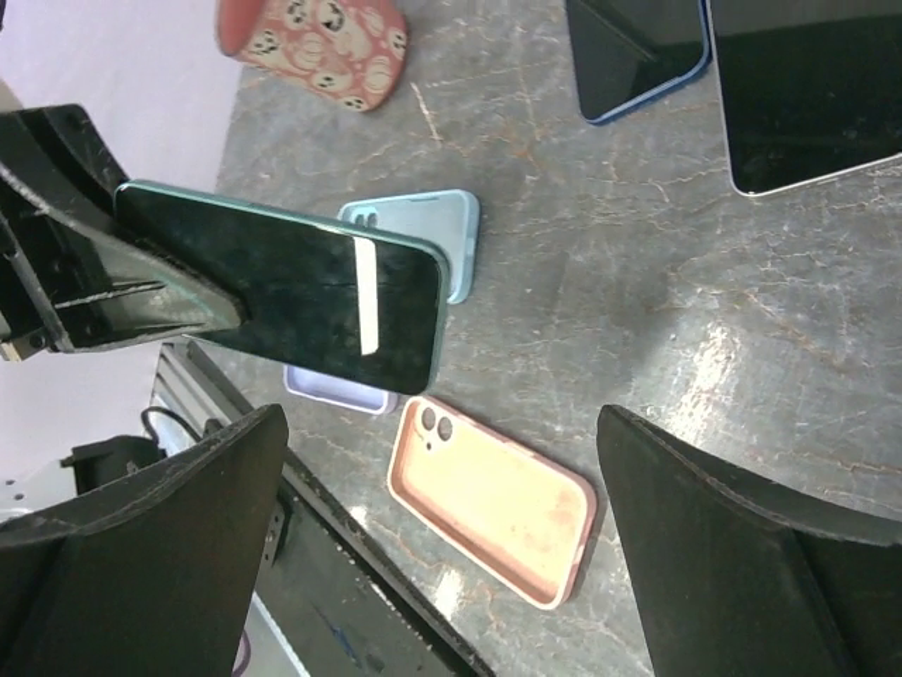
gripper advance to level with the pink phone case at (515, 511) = 5.1 centimeters
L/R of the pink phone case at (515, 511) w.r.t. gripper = right
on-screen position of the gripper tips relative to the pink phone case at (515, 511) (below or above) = above
